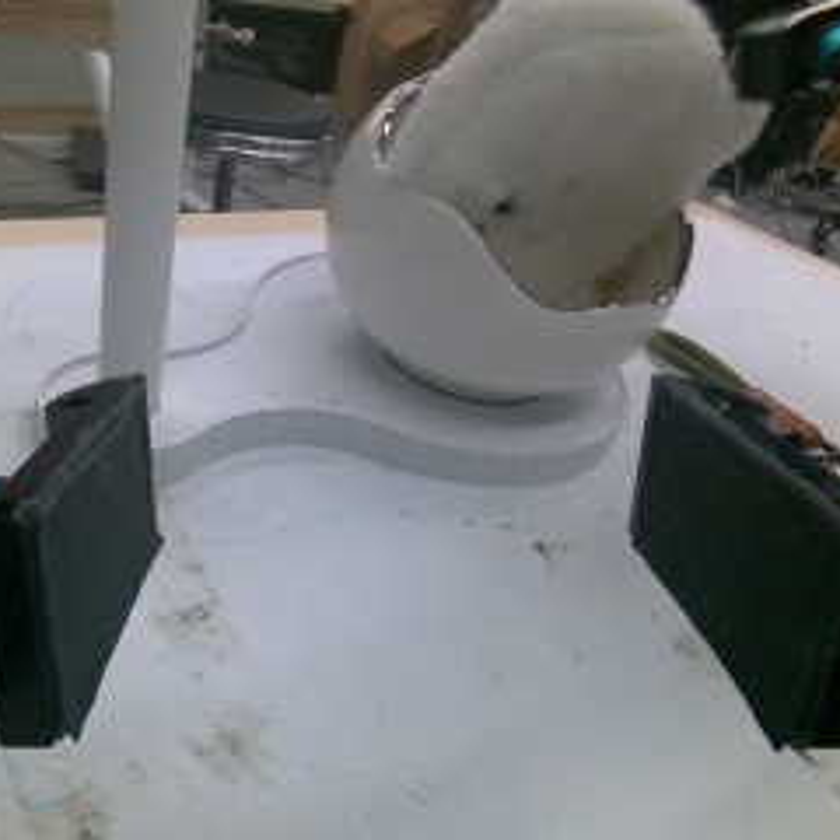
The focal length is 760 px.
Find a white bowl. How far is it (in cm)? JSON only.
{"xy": [495, 348], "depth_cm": 26.0}
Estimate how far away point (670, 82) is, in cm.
23.5
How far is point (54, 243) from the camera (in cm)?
36.5
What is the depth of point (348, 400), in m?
0.280
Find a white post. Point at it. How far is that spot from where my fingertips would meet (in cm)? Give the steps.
Where the fingertips would meet: at (394, 470), depth ≈ 11.4 cm
White post: at (152, 218), depth ≈ 21.3 cm
Ahead = object depth - fingertip depth = 21.3 - 11.4 = 9.9 cm
Right of the fingertips ≈ -5.9 cm
Down from the fingertips ≈ -6.4 cm
Distance = √(ahead² + right² + down²) = √(9.9² + (-5.9)² + (-6.4)²) = 13.2 cm
